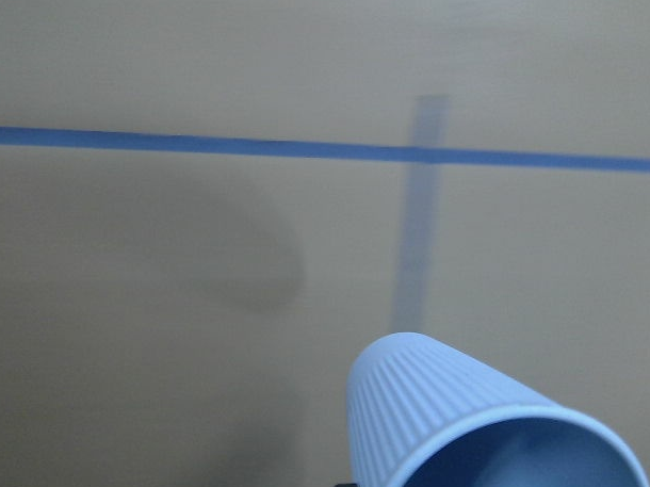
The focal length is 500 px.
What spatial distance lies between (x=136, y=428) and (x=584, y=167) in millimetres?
344

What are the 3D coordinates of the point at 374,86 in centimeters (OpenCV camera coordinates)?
(3.1, -9.7, 30.8)

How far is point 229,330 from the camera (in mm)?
304

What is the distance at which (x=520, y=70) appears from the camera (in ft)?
1.08

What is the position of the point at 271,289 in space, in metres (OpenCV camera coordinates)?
(-0.033, 0.028, 0.307)

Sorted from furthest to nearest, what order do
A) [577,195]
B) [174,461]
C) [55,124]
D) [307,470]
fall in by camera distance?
[577,195]
[307,470]
[174,461]
[55,124]

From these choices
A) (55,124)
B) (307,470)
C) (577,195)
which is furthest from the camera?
(577,195)

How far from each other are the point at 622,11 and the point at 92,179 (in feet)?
1.20

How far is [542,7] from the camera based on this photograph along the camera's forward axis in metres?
0.33

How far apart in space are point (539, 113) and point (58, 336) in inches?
13.15

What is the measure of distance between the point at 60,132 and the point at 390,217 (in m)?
0.20

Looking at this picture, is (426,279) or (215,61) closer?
(215,61)

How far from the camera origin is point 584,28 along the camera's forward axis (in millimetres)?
338

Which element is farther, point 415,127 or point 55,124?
point 415,127

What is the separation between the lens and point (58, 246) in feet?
0.91

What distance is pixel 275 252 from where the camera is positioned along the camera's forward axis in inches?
12.03

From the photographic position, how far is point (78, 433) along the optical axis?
290mm

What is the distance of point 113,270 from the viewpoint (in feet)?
0.93

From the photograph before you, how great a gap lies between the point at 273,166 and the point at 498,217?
157 millimetres

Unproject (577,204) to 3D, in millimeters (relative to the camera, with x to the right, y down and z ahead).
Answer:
(180, -28, 352)

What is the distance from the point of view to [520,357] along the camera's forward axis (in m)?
0.36

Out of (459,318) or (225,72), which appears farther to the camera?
(459,318)

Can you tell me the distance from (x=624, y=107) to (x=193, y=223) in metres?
0.31
